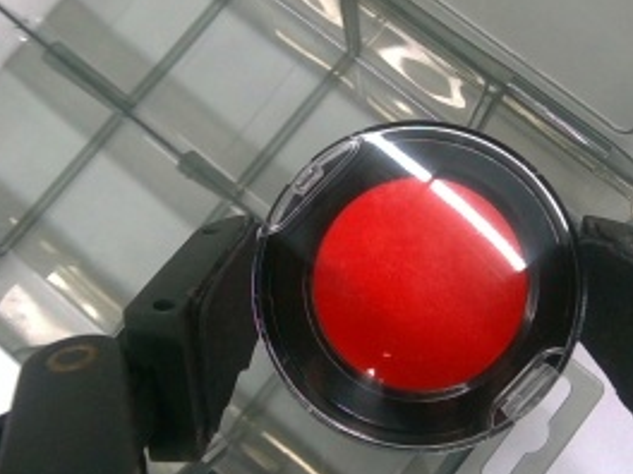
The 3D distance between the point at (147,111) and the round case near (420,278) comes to 13.2 cm.
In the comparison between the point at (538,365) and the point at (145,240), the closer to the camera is the point at (538,365).
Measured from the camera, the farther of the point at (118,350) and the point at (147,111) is the point at (147,111).
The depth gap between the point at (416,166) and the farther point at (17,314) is 9.8 cm.
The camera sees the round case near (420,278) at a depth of 8.3 cm.
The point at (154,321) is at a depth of 6.7 cm.
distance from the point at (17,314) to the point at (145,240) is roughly 4.8 cm
